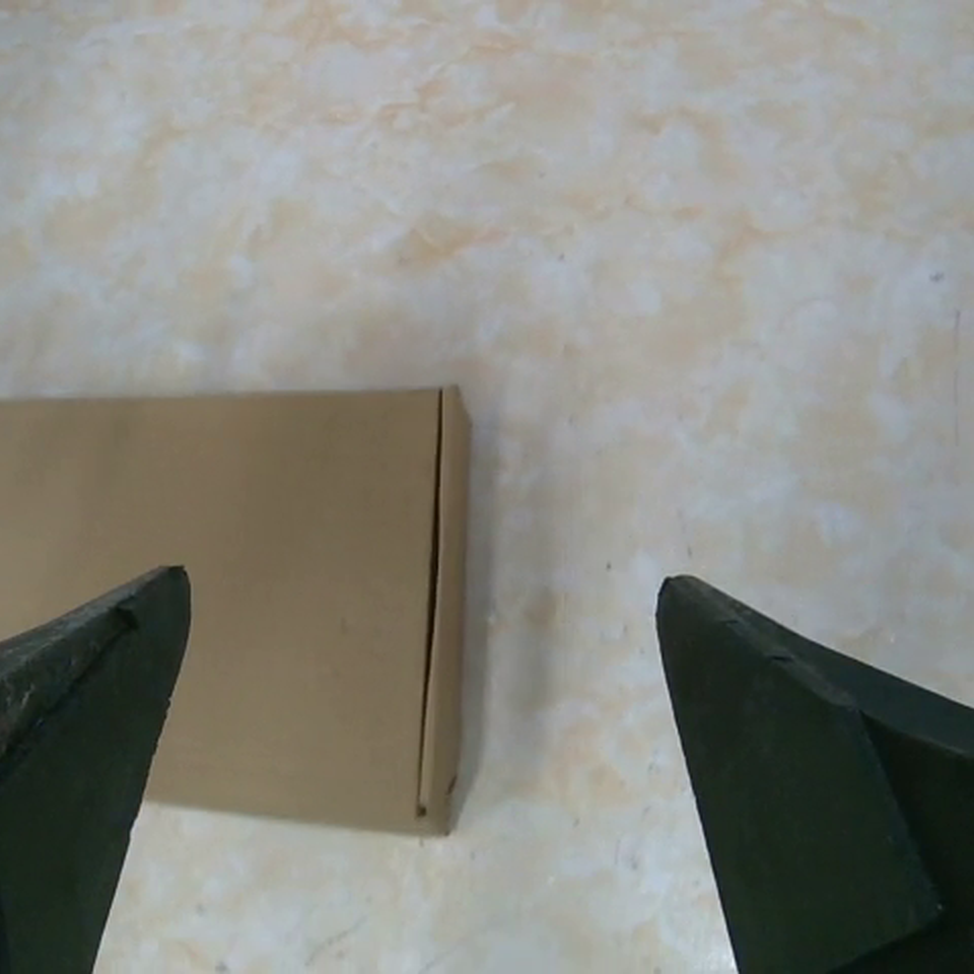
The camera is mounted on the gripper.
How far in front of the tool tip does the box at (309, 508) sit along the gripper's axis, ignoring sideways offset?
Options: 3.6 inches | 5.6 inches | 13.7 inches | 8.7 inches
5.6 inches
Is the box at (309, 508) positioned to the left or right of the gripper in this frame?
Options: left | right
left
